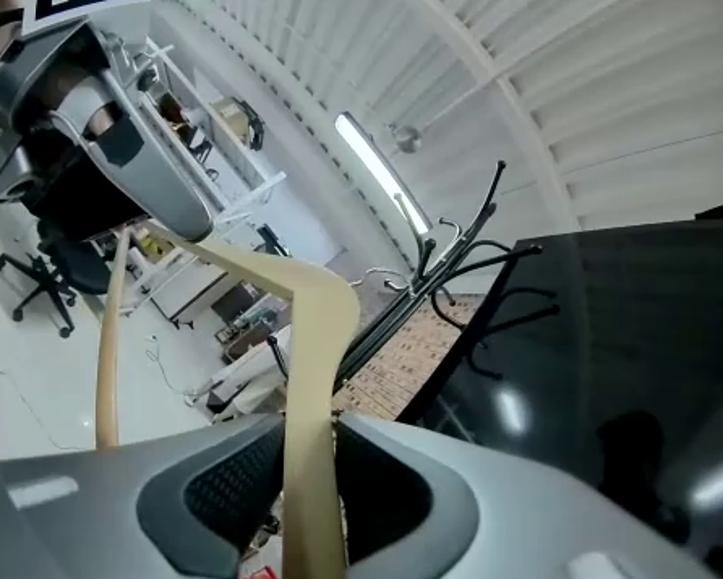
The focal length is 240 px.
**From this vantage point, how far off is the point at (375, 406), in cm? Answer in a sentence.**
The depth of the point at (375, 406) is 145.7 cm.

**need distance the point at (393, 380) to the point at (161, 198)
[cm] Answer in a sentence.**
The vector from the point at (393, 380) to the point at (161, 198) has a length of 165.6 cm.

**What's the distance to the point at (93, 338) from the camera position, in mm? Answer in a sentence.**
Along the camera's viewing axis, the point at (93, 338) is 962 mm out.

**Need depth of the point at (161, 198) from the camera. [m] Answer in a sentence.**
The camera is separated from the point at (161, 198) by 0.092 m.

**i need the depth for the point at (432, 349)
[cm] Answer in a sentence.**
Looking through the camera, the point at (432, 349) is about 162.5 cm away.

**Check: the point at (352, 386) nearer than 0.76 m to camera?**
no

